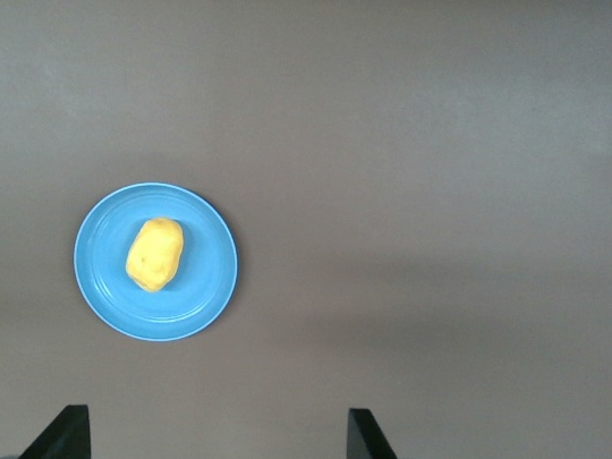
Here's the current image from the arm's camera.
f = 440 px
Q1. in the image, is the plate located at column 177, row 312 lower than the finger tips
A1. No.

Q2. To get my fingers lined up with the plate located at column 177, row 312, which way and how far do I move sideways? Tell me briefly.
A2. For the plate located at column 177, row 312: 8.1 cm left.

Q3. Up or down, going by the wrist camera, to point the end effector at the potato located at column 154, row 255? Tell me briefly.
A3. Needs to go up.

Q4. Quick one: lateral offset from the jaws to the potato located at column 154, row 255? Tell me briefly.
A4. 9.8 cm left.

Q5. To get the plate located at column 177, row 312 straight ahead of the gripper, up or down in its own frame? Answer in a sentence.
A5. You'd move down.

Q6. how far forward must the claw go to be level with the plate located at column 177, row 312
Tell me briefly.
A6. About 39.4 cm along the axis.

